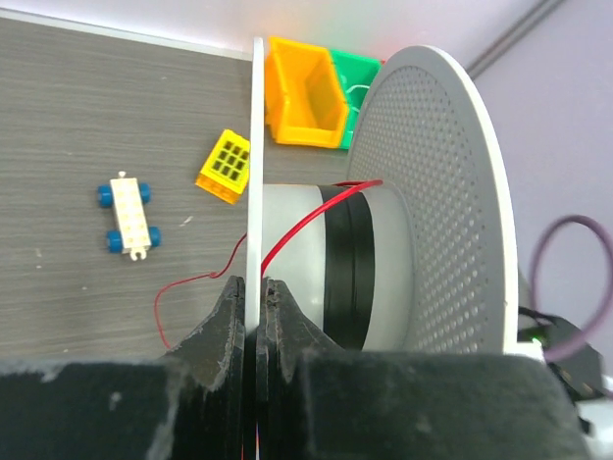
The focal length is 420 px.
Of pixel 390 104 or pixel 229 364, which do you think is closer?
pixel 229 364

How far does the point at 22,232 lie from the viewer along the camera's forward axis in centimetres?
46.2

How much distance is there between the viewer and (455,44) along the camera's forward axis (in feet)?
3.053

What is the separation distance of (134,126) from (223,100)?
164mm

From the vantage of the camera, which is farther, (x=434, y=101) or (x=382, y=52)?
(x=382, y=52)

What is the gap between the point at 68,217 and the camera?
497mm

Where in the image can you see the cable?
(300, 223)

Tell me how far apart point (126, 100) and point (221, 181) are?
0.194 m

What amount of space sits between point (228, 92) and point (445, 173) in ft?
2.069

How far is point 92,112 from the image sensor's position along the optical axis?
57.2 centimetres

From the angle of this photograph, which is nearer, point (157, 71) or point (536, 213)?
point (157, 71)

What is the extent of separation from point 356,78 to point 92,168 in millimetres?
527

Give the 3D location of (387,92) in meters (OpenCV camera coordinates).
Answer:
(0.037, -0.063, 0.198)

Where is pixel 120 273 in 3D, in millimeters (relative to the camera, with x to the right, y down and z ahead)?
(-229, 53, 500)

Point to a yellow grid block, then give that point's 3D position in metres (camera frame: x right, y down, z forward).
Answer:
(225, 167), at (-0.118, -0.091, 0.604)

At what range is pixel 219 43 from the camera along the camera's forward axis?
29.37 inches

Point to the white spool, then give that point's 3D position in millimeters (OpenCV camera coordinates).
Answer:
(431,193), at (45, -13, 158)

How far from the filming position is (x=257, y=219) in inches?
4.36

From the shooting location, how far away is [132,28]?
26.34 inches

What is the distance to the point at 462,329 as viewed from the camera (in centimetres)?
13.3
